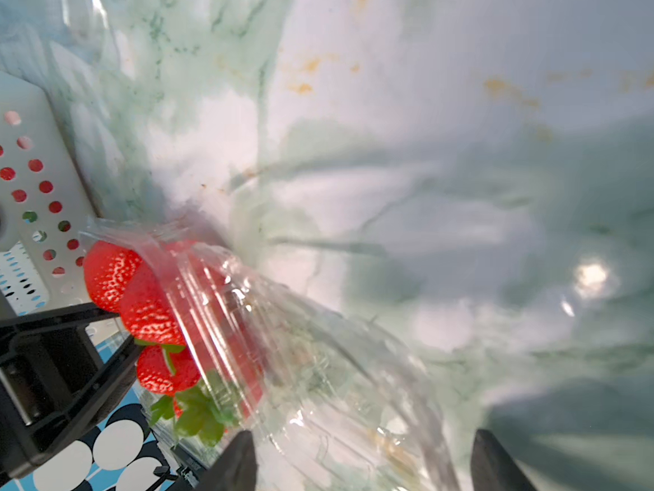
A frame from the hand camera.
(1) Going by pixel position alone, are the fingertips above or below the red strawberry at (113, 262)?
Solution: Below
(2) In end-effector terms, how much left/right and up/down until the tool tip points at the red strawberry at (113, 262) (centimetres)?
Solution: Left: 9.9cm, up: 1.0cm
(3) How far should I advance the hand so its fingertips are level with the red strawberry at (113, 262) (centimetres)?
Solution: 7.1cm
